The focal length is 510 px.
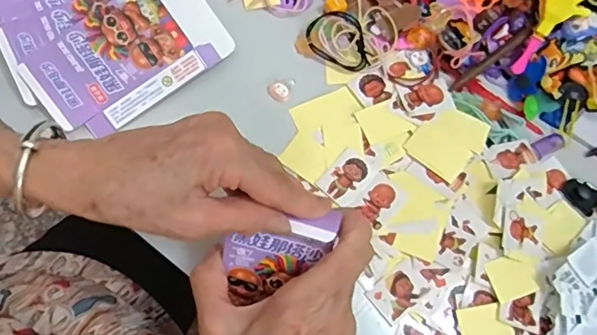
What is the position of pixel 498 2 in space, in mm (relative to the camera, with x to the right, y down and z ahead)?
(165, -136, 429)

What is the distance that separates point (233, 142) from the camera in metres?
0.257

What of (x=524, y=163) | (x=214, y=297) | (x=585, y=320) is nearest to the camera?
(x=214, y=297)

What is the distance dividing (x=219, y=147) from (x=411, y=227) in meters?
0.189

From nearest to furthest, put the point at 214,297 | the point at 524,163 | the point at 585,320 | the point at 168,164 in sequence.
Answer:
the point at 168,164 → the point at 214,297 → the point at 585,320 → the point at 524,163

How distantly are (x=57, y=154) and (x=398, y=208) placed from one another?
243 mm

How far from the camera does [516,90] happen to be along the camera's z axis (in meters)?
0.433

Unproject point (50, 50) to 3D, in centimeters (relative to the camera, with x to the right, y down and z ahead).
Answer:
(-19.0, -9.0, 37.7)

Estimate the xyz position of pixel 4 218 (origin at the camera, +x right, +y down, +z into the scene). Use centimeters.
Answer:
(-58.5, 10.3, 97.6)

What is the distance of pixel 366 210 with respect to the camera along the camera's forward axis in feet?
1.267

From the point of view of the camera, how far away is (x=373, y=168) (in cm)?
39.8

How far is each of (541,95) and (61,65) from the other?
15.09 inches

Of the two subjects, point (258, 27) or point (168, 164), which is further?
point (258, 27)

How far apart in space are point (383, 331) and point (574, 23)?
284mm

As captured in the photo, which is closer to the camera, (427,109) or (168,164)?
(168,164)

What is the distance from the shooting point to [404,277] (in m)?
0.377

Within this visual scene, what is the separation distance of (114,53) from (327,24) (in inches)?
6.87

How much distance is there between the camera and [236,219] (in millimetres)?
271

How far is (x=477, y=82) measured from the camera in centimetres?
42.9

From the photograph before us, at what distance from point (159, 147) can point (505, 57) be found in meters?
0.324

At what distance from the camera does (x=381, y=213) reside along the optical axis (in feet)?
1.262
